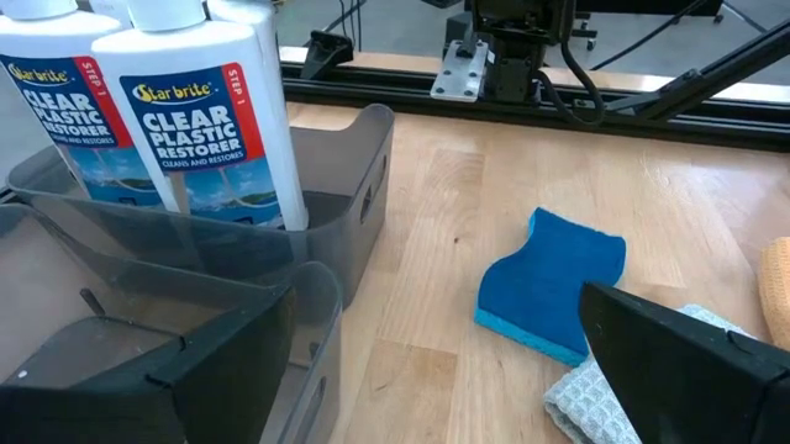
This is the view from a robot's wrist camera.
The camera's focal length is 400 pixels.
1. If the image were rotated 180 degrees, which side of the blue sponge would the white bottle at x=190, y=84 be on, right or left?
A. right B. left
A. right
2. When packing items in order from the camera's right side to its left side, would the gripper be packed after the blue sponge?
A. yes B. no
A. yes
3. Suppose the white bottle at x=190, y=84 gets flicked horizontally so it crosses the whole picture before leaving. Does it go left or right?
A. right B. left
A. right
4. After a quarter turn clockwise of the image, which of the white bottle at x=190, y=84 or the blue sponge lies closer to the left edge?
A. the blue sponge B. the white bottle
A. the blue sponge
